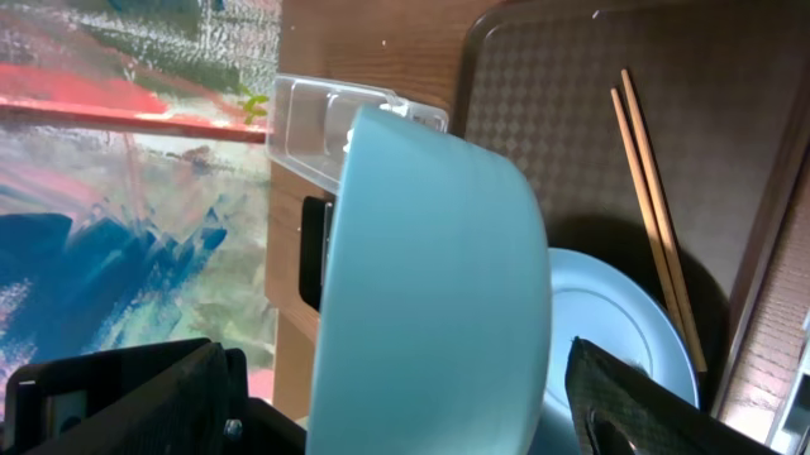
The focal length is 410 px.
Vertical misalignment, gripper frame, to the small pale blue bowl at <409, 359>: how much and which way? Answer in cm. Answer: 1.5 cm up
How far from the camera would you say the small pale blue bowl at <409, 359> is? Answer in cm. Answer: 7.8 cm
